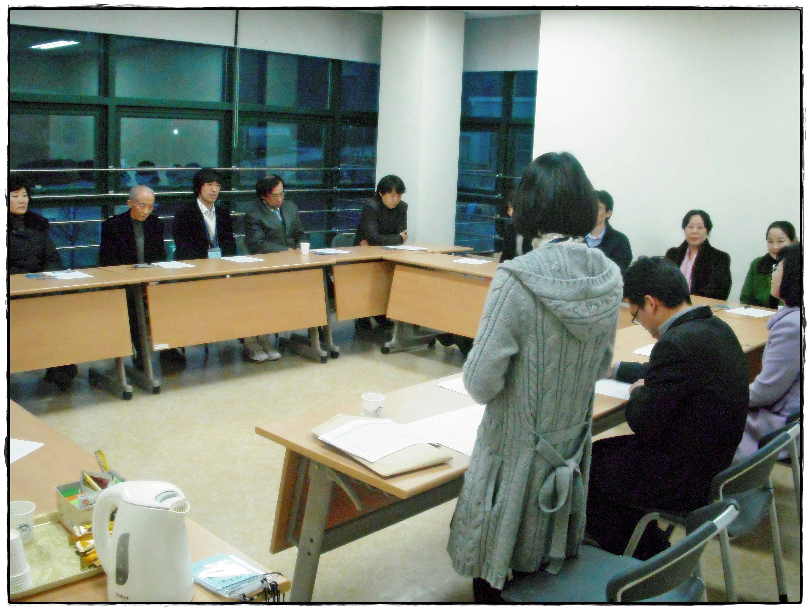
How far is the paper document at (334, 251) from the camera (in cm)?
698.4
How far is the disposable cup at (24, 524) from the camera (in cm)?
191.5
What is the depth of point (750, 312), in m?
4.85
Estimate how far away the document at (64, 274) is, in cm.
530.2
